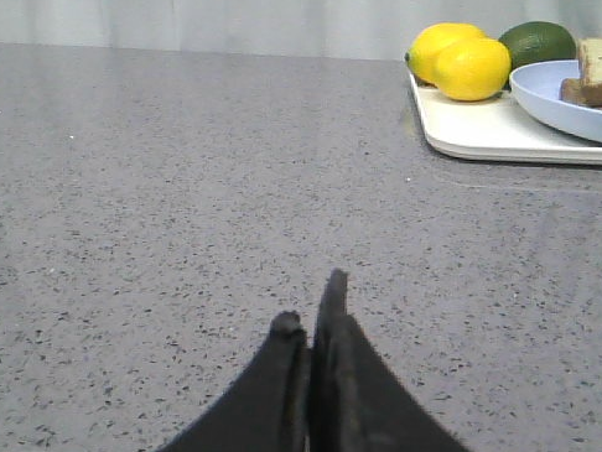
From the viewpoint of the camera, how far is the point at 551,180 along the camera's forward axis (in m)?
0.403

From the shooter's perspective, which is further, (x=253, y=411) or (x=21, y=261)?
(x=21, y=261)

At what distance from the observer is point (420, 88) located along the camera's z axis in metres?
0.611

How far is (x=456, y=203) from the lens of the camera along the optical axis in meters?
0.367

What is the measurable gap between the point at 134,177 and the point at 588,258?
27.6 cm

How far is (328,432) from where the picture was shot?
0.092 metres

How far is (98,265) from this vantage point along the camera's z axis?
0.978 feet

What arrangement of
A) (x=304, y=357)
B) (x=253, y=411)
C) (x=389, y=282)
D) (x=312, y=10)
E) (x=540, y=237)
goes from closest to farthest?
(x=253, y=411)
(x=304, y=357)
(x=389, y=282)
(x=540, y=237)
(x=312, y=10)

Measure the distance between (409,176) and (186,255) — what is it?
0.171m

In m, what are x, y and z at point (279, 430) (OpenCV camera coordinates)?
(-0.003, 0.026, 0.077)

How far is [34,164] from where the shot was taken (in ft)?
1.367

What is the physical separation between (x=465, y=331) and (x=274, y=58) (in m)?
0.559

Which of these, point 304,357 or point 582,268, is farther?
point 582,268

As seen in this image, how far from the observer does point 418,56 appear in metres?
0.600

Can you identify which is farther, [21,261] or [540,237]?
[540,237]

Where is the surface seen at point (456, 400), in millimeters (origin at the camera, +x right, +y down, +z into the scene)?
(55, 62, 216)

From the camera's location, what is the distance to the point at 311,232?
0.332 metres

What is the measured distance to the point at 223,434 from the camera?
76 mm

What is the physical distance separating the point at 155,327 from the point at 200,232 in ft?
0.284

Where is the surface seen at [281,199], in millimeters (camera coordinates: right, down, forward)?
(-12, -16, 370)

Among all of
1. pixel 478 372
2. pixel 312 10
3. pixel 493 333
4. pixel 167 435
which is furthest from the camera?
pixel 312 10

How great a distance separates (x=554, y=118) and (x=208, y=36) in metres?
0.457

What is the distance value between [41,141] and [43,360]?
26.7cm
